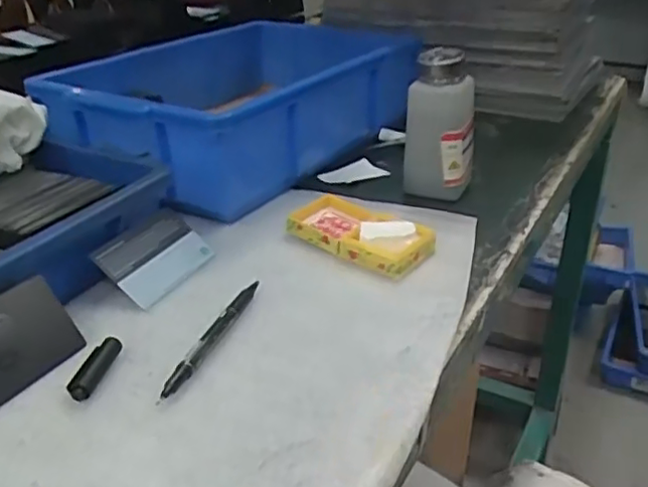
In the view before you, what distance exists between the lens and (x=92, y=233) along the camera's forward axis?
0.44 meters

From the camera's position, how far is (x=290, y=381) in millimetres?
380

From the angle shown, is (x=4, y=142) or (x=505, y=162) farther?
(x=505, y=162)

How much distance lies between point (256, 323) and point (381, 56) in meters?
0.33

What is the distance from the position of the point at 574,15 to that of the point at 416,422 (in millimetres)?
524

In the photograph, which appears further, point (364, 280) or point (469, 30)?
point (469, 30)

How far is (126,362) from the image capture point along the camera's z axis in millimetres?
392

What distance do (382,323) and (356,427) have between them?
0.305 feet

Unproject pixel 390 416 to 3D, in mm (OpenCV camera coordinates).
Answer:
(36, 94, 355)

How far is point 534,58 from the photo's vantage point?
28.18 inches

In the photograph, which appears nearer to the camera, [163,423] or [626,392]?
[163,423]

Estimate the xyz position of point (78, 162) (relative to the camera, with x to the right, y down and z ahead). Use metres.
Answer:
(-0.199, -0.066, 0.531)

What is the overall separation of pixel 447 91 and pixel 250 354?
0.27 metres

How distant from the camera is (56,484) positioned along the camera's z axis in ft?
1.03

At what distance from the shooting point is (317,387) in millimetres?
374

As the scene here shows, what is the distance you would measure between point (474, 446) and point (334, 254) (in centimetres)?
88.5

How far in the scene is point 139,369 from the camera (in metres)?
0.39

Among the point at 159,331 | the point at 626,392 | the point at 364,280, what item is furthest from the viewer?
the point at 626,392

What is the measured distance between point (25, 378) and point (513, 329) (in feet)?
3.08

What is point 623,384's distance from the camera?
1.41 m

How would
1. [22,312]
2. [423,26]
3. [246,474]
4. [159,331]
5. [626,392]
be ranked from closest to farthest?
[246,474] → [22,312] → [159,331] → [423,26] → [626,392]

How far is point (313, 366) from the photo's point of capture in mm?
390

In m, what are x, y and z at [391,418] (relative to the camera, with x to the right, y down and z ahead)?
(0.037, 0.095, 0.355)
